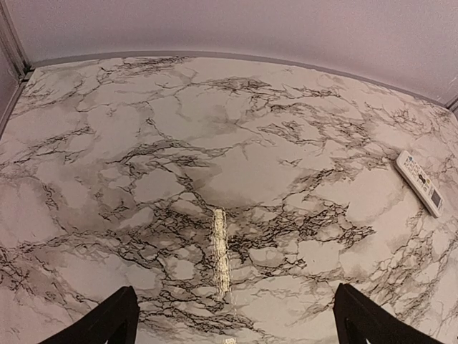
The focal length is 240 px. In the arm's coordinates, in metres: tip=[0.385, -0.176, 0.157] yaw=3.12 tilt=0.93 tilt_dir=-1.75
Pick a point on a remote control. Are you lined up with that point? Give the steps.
Remote control: pixel (408, 168)
Where the gripper would land if lowered straight down: (206, 298)
Gap right in the image: about 0.319 m
Gap up in the image: about 0.170 m
Image right, in the arm's axes = (cos(yaw), sin(yaw)) = (cos(3.12), sin(3.12)) = (-1.000, 0.022)
Image up, in the arm's axes = (-sin(yaw), cos(yaw)) = (-0.022, -1.000)
Move = gap right * image right + gap up * image up = 0.319 * (-1.000, 0.022) + 0.170 * (-0.022, -1.000) = (-0.323, -0.163) m
Goal = tip + move = (0.385, -0.176) + (-0.323, -0.163) = (0.062, -0.339) m
Length of the move = sqrt((-0.323)^2 + (-0.163)^2) = 0.362 m
Lined up (within 0.02 m)? 0.362 >= 0.02, so no
